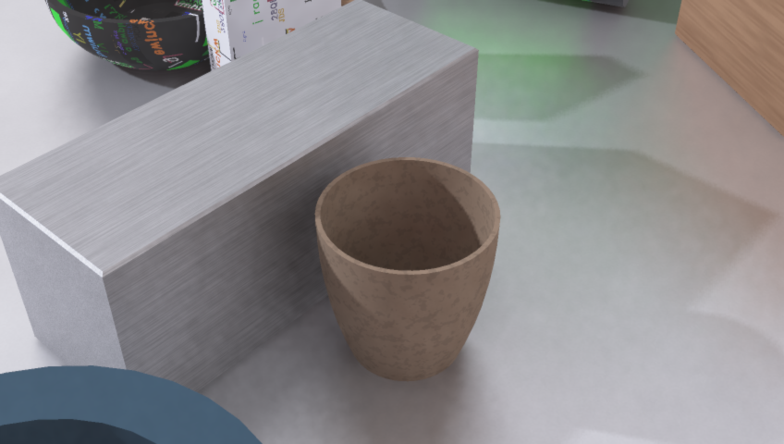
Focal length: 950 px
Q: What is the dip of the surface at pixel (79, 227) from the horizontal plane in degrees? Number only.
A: 0
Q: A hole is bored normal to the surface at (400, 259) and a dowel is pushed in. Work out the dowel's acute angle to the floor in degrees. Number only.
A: 13
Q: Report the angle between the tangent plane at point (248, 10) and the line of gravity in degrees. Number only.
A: 0
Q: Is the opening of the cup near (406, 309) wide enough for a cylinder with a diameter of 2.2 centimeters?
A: yes
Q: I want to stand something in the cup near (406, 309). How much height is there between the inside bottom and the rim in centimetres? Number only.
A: 4.0
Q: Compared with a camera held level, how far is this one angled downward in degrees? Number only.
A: 40
